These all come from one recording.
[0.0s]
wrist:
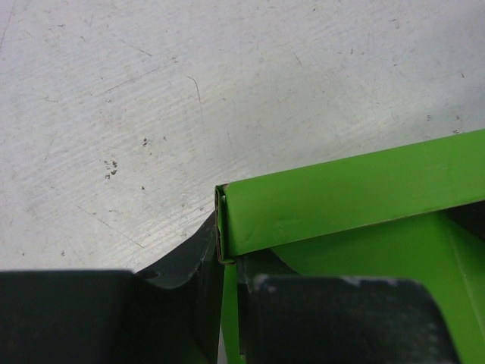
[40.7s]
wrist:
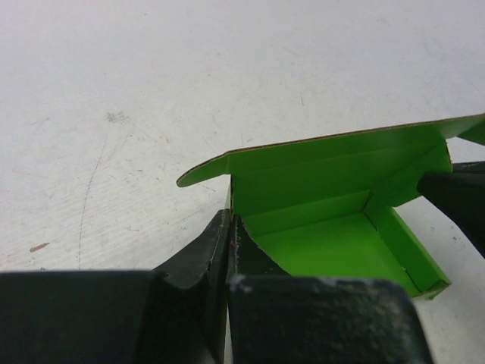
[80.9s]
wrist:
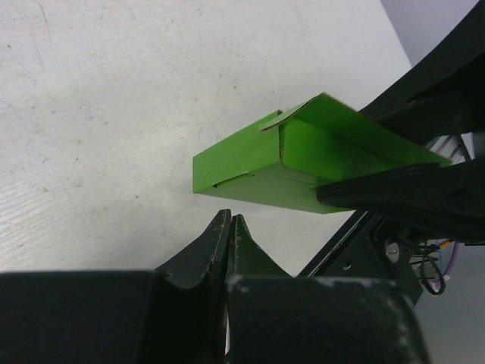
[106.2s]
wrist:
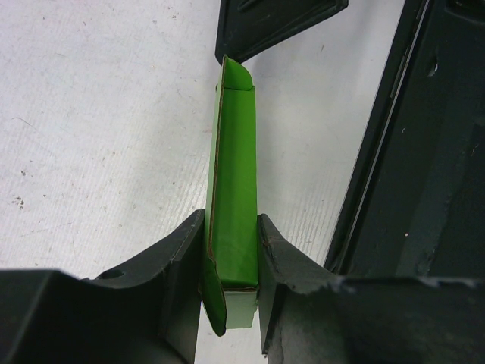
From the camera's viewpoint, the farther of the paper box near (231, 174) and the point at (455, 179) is the point at (455, 179).
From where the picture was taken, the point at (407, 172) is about 248 mm away.
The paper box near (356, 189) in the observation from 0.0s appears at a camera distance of 95 mm.
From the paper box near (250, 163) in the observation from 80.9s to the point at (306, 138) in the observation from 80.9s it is 28 mm.
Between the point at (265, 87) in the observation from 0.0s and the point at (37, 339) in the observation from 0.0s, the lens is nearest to the point at (37, 339) in the observation from 0.0s.
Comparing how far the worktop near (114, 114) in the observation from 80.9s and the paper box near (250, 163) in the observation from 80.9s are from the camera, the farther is the worktop.
